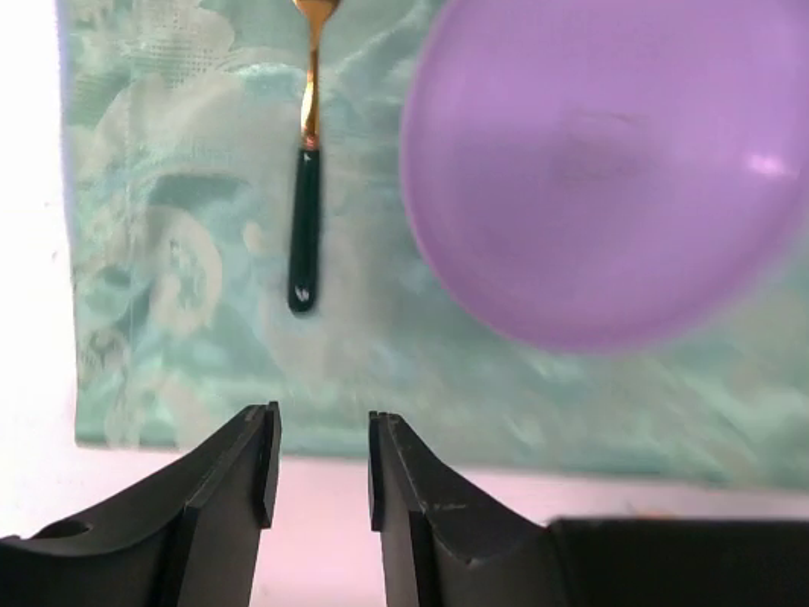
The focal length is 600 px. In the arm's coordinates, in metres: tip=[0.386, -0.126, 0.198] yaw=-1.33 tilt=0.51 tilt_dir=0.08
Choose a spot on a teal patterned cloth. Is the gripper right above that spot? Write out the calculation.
Teal patterned cloth: pixel (186, 72)
Where the gripper would land: (304, 266)
Gap right in the picture ≈ -0.051 m
Gap up in the picture ≈ 0.090 m
Picture right, in the arm's axes = (cos(yaw), sin(yaw)) = (cos(-1.33), sin(-1.33)) = (0.238, -0.971)
Picture up, in the arm's axes = (-sin(yaw), cos(yaw)) = (0.971, 0.238)
Move = gap right × picture right + gap up × picture up = -0.051 × (0.238, -0.971) + 0.090 × (0.971, 0.238) = (0.075, 0.071) m
Target = tip + move = (0.386, -0.126) + (0.075, 0.071) = (0.461, -0.055) m
Length of the move = √(0.075² + 0.071²) = 0.103 m
Lined up (within 0.02 m)? 0.103 ≥ 0.02, so no
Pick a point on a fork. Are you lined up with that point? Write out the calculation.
Fork: pixel (318, 6)
Where the gripper would land: (304, 266)
Gap right in the picture ≈ 0.008 m
Gap up in the picture ≈ 0.115 m
Picture right, in the arm's axes = (cos(yaw), sin(yaw)) = (cos(-1.33), sin(-1.33)) = (0.238, -0.971)
Picture up, in the arm's axes = (-sin(yaw), cos(yaw)) = (0.971, 0.238)
Move = gap right × picture right + gap up × picture up = 0.008 × (0.238, -0.971) + 0.115 × (0.971, 0.238) = (0.114, 0.020) m
Target = tip + move = (0.386, -0.126) + (0.114, 0.020) = (0.500, -0.106) m
Length of the move = √(0.114² + 0.020²) = 0.116 m
Lined up (within 0.02 m)? 0.116 ≥ 0.02, so no
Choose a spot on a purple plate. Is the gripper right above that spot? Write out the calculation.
Purple plate: pixel (615, 143)
Where the gripper would land: (304, 266)
Gap right in the picture ≈ 0.149 m
Gap up in the picture ≈ 0.061 m
Picture right, in the arm's axes = (cos(yaw), sin(yaw)) = (cos(-1.33), sin(-1.33)) = (0.238, -0.971)
Picture up, in the arm's axes = (-sin(yaw), cos(yaw)) = (0.971, 0.238)
Move = gap right × picture right + gap up × picture up = 0.149 × (0.238, -0.971) + 0.061 × (0.971, 0.238) = (0.095, -0.130) m
Target = tip + move = (0.386, -0.126) + (0.095, -0.130) = (0.481, -0.256) m
Length of the move = √(0.095² + (-0.130)²) = 0.161 m
Lined up (within 0.02 m)? 0.161 ≥ 0.02, so no
